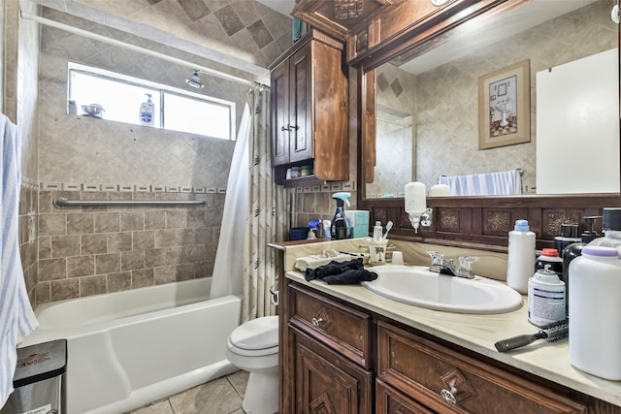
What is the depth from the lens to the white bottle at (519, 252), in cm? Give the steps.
Edge pixels: (523, 219), (520, 293)
Actual size across the view ≈ 24.6 cm
Apparent size = √((523 − 520)² + (293 − 219)²) = 74 px
Focal length ≈ 260 px
Depth = focal length × actual size ÷ apparent size = 260 × 24.6 ÷ 74 = 86.4 cm
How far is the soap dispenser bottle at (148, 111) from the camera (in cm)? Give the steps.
Edge pixels: (148, 93), (146, 125)
Actual size across the view ≈ 27.9 cm
Apparent size = √((148 − 146)² + (125 − 93)²) = 32 px
Depth = focal length × actual size ÷ apparent size = 260 × 27.9 ÷ 32 = 226.7 cm
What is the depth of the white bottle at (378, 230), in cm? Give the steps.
Edge pixels: (378, 220), (377, 242)
Actual size across the view ≈ 10.9 cm
Apparent size = √((378 − 377)² + (242 − 220)²) = 22 px
Depth = focal length × actual size ÷ apparent size = 260 × 10.9 ÷ 22 = 128.8 cm
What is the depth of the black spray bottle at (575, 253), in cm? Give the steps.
Edge pixels: (601, 217), (565, 307)
Actual size across the view ≈ 24.4 cm
Apparent size = √((601 − 565)² + (307 − 217)²) = 97 px
Depth = focal length × actual size ÷ apparent size = 260 × 24.4 ÷ 97 = 65.4 cm
